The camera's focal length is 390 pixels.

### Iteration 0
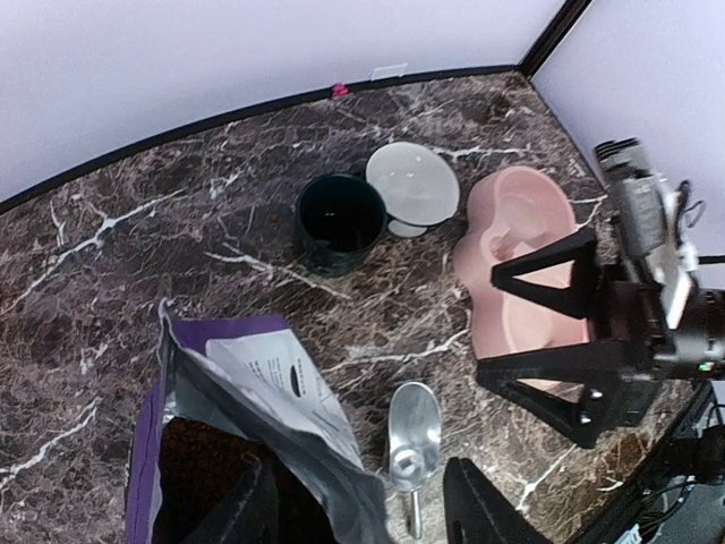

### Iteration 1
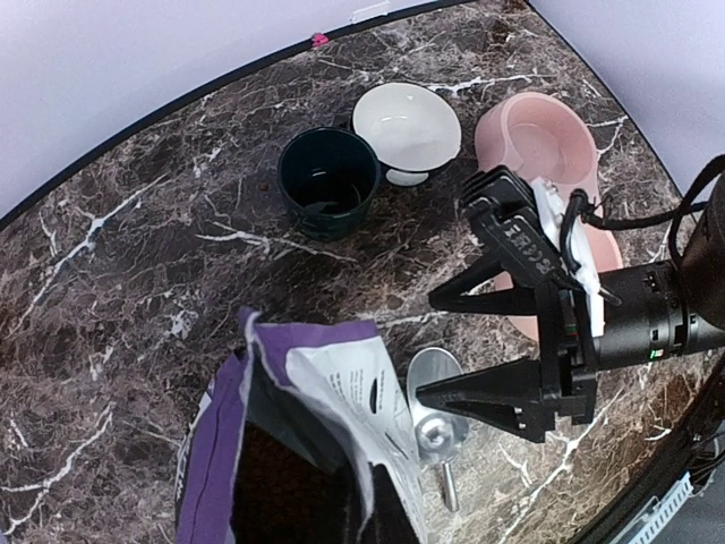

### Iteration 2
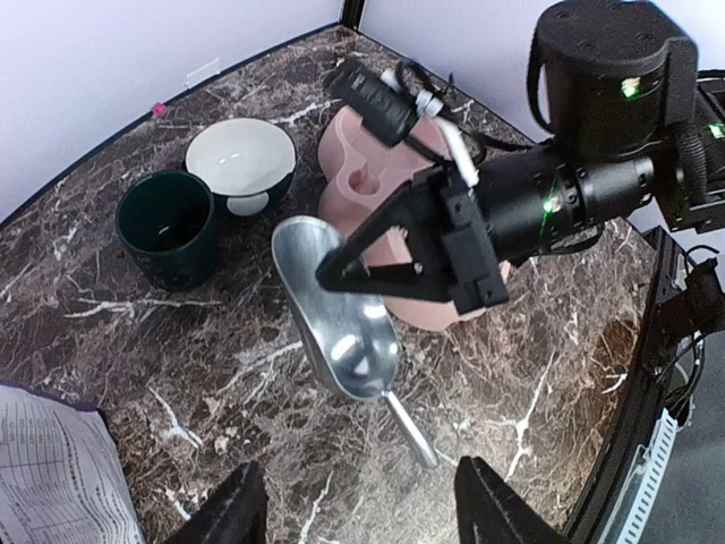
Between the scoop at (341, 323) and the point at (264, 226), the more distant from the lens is the point at (264, 226).
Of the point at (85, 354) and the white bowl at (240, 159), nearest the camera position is the point at (85, 354).
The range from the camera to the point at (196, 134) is 450 millimetres.
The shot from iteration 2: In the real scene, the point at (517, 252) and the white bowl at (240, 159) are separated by 320 millimetres, point to point.
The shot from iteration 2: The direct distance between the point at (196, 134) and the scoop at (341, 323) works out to 359 millimetres.
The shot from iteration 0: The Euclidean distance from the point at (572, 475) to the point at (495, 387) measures 377 millimetres.
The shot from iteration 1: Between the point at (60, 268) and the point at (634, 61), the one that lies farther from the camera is the point at (634, 61).
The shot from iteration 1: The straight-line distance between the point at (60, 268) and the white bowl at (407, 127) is 427 millimetres.
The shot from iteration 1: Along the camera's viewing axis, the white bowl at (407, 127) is 399 millimetres out.
